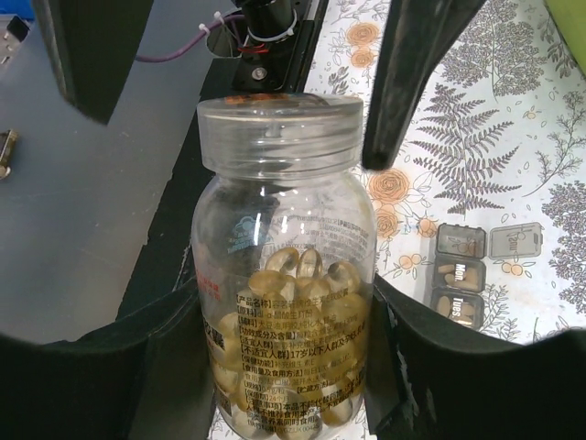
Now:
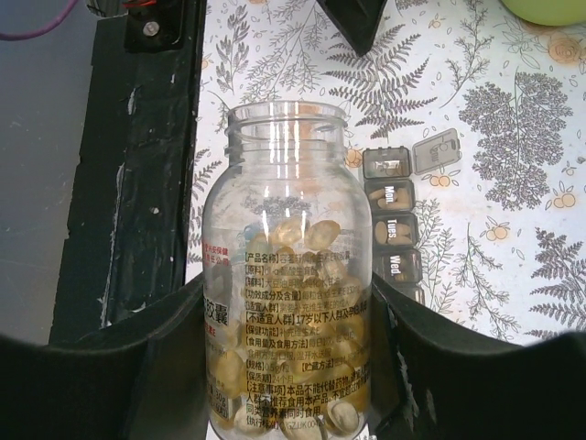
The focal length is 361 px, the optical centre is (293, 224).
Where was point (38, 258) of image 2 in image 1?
[116, 257]
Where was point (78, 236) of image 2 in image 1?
[155, 245]
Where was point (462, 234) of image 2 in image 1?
[529, 328]
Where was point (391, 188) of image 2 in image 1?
[462, 266]
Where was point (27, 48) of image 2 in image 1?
[149, 71]
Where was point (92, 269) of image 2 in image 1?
[160, 278]
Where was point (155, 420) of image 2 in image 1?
on the gripper
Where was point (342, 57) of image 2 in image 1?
[432, 130]
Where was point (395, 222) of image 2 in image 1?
[461, 301]
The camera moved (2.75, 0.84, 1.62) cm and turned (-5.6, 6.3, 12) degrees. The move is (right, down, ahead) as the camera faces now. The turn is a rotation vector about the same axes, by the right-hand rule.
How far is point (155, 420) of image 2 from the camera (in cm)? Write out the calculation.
Match in image 1: it moves with the camera, so can't triangulate
Estimated depth ≈ 7.3 cm
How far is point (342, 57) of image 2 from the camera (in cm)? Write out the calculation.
Match in image 1: (432, 130)
Lens distortion: small
With the camera's turn undone = (432, 130) rotated by (5.6, -6.3, -12) degrees = (366, 72)
Disparity in x = 366 - 342 = 24 px
Pixels from centre = 366 - 293 = 73 px
Depth = (focal length * move right - pixels from centre * move ahead) / disparity = (361 * 2.75 - 73 * 1.62) / 24 = (992.75 - 118.26) / 24 = 874.49 / 24 = 36.4 cm
